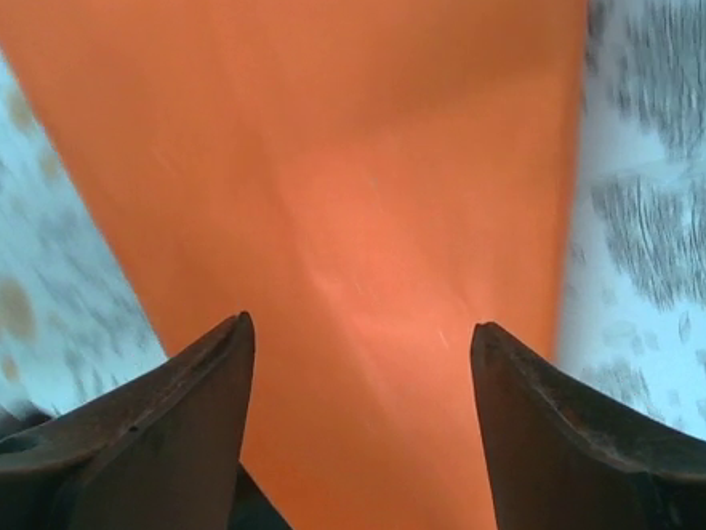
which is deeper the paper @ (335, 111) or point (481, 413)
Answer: The paper @ (335, 111)
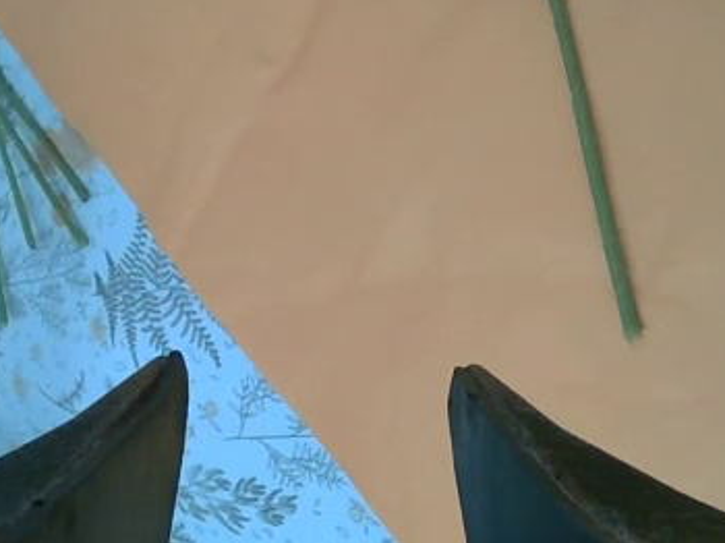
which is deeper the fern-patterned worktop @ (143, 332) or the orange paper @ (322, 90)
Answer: The fern-patterned worktop
